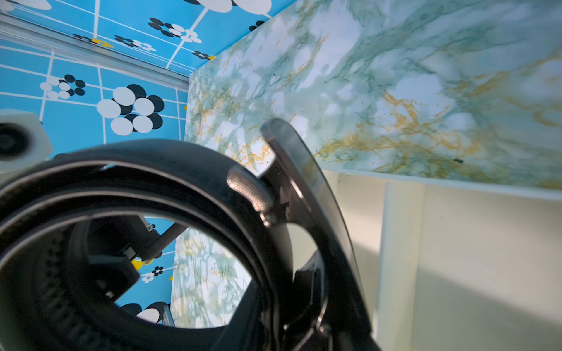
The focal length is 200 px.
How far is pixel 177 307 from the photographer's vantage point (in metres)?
0.534

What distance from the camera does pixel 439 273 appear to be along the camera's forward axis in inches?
5.01

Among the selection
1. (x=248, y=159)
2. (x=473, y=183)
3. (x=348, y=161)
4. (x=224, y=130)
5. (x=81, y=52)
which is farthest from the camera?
(x=81, y=52)

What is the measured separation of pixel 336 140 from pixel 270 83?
143 mm

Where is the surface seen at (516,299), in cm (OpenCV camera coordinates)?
(11.8, 6.4, 10.3)

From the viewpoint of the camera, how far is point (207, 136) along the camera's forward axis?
0.437 m

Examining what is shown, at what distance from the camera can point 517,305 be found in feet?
0.338

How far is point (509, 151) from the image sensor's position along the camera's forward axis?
4.30 inches

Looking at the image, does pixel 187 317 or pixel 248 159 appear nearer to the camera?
pixel 248 159

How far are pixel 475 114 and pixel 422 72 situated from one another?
0.145 ft

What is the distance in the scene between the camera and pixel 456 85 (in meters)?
0.128

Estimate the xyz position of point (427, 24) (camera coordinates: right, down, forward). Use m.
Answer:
(0.097, -0.099, 0.142)

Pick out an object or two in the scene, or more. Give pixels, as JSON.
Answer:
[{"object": "buckle", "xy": [298, 170]}]

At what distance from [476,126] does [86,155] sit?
188 millimetres

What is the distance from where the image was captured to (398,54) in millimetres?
154

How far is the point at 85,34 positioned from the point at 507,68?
699 mm

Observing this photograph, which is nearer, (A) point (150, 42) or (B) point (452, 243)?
(B) point (452, 243)

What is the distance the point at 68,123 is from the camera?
47.5cm
